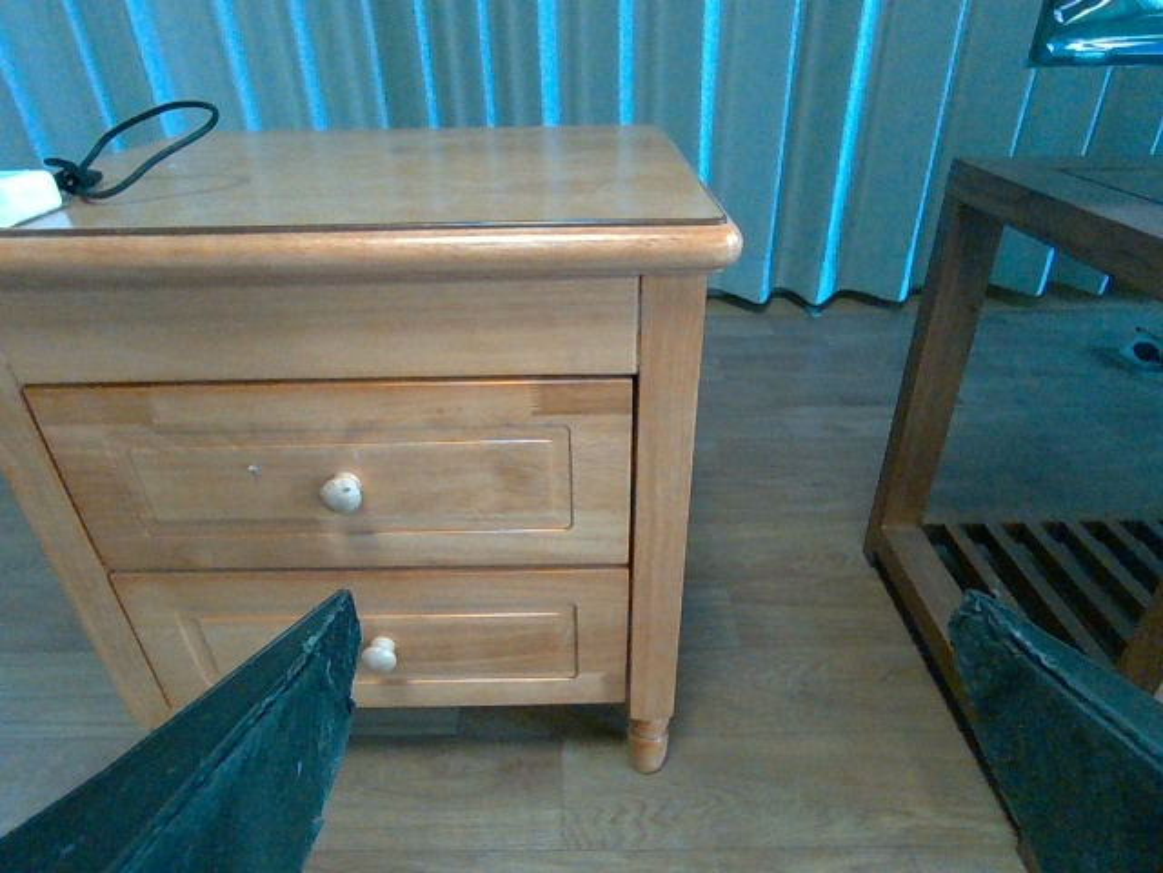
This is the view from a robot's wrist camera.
<question>The drawer at pixel [188, 477] — how long is it? Answer in millimeters.</question>
<answer>371 millimeters.</answer>
<question>So how far away from us is the round pale knob at pixel [340, 491] in this picture? Answer in millimeters.</question>
<answer>457 millimeters.</answer>
<question>I want to know how far the drawer at pixel [188, 477] is from the camera. Answer in millimeters.</question>
<answer>471 millimeters.</answer>
